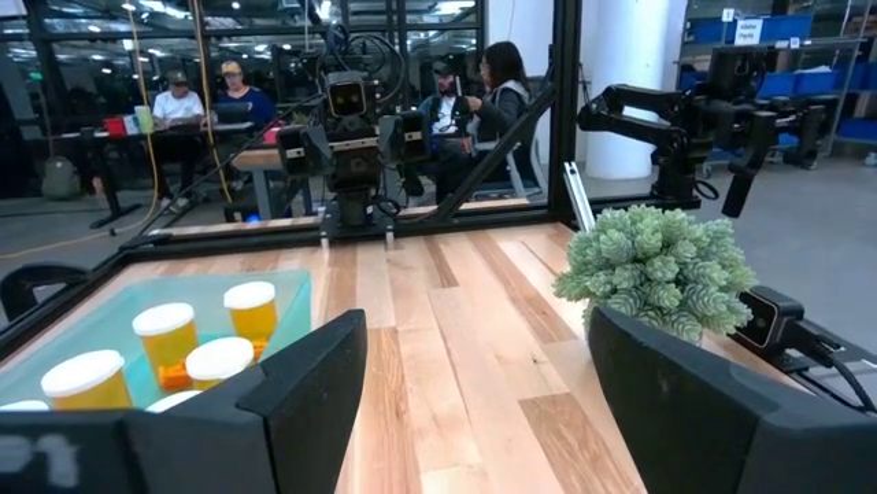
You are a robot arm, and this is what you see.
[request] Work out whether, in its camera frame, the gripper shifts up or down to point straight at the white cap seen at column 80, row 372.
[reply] down
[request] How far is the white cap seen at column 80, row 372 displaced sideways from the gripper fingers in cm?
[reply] 26.4 left
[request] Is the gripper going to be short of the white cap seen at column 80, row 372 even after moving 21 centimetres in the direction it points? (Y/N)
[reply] N
